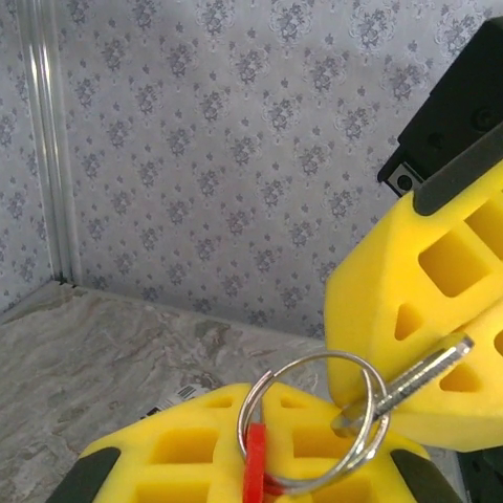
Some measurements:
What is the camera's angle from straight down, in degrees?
65

